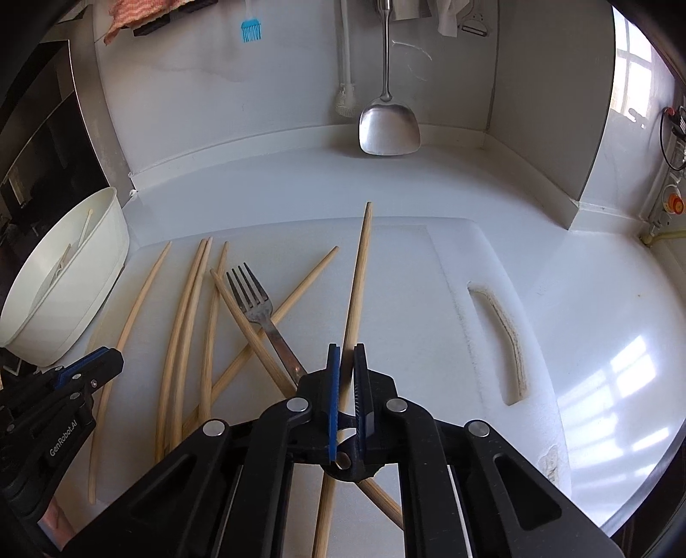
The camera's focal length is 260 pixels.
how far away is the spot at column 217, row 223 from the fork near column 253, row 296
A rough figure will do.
approx 144 millimeters

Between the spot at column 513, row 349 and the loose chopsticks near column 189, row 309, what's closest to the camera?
The spot at column 513, row 349 is closest.

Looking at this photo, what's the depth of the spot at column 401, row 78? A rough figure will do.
The camera is 334 millimeters from the spot at column 401, row 78.

